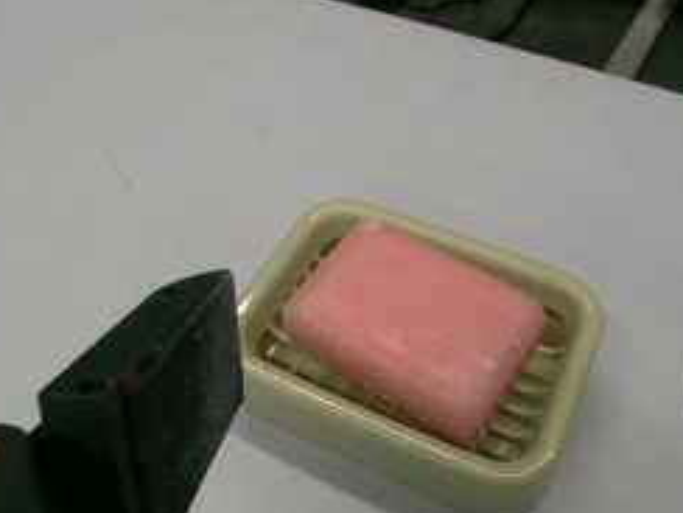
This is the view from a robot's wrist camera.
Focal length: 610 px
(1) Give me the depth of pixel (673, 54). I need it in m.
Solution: It's about 1.371 m away.
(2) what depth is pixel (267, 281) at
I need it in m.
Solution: It's roughly 0.227 m from the lens.
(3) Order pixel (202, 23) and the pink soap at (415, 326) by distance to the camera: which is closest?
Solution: The pink soap at (415, 326), it seems.
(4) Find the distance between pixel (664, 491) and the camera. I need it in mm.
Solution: 192 mm.
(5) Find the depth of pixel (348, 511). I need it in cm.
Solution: I'd estimate 20.4 cm.
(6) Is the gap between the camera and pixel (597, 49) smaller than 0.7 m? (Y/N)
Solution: N
